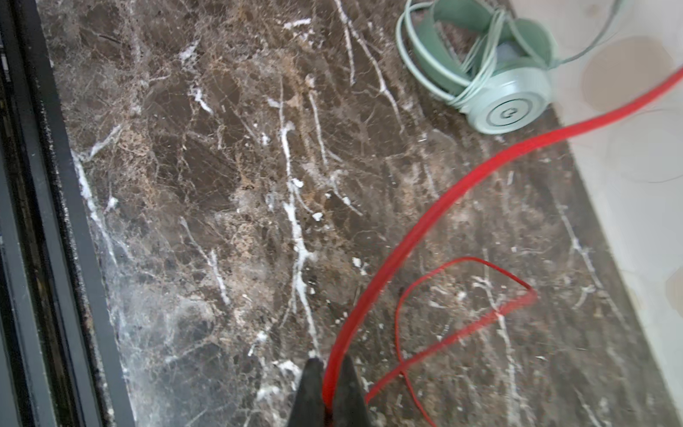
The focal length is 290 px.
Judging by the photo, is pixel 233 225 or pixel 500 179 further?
pixel 500 179

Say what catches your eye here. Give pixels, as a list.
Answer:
- red cable [445, 200]

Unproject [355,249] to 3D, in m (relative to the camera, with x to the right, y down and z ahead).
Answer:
(0.014, 0.036, 0.319)

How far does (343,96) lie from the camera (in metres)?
0.352

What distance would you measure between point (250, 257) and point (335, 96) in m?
0.203

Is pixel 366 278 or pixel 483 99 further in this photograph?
pixel 483 99

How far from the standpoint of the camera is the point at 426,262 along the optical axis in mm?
357

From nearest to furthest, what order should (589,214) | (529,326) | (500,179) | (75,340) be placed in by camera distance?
(75,340) → (529,326) → (500,179) → (589,214)

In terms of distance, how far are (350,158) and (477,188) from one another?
0.655ft

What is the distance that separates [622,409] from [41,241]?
73.6 centimetres

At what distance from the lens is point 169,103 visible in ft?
0.872

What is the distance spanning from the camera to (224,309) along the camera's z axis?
25.3cm

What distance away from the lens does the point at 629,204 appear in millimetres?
506

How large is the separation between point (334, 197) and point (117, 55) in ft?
0.785

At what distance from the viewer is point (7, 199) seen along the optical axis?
0.667 ft

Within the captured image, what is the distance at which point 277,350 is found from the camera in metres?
0.266

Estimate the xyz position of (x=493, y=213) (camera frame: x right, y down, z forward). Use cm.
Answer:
(21.5, 0.0, 42.4)

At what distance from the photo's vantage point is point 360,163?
34.4 centimetres
